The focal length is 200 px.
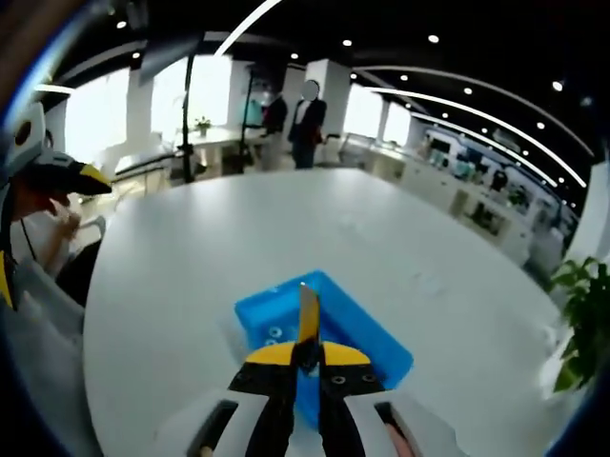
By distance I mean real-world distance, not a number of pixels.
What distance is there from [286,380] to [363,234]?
1.452 ft

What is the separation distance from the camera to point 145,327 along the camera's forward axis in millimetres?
196

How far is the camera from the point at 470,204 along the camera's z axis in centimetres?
287.3

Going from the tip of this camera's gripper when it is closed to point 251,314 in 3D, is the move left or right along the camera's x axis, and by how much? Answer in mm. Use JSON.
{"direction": "left", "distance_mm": 68}

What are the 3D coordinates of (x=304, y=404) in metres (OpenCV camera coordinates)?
(-0.003, 0.159, 0.155)

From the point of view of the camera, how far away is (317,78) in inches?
120.28

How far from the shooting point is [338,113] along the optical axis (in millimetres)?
3568

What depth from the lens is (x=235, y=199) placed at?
547 mm

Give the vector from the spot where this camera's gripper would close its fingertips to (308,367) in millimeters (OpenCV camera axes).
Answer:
(-3, 2, -35)

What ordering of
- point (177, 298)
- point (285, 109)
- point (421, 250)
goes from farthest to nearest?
1. point (285, 109)
2. point (421, 250)
3. point (177, 298)

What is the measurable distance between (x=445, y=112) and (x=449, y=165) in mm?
1767

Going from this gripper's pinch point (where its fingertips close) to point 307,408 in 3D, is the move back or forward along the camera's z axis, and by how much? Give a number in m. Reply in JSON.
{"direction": "forward", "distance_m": 0.025}

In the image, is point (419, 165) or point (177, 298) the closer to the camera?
point (177, 298)

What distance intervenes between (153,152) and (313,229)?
769 millimetres

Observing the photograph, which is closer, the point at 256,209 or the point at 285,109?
the point at 256,209

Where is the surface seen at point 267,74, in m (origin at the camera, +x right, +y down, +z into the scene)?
(-0.374, -1.588, 1.380)

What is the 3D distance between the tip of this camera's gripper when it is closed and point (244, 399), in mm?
79

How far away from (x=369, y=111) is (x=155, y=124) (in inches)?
179.11

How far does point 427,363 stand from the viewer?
21.4cm

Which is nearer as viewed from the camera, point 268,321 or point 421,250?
point 268,321

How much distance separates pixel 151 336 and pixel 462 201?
3.197 m

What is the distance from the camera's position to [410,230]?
1.768 feet

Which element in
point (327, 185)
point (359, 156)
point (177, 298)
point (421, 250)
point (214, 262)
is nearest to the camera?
point (177, 298)

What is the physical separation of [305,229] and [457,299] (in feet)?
1.219

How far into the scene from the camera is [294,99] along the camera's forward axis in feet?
11.042

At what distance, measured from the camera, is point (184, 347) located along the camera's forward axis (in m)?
0.195

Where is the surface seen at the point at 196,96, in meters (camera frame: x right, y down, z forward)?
(-1.945, -2.597, 2.464)
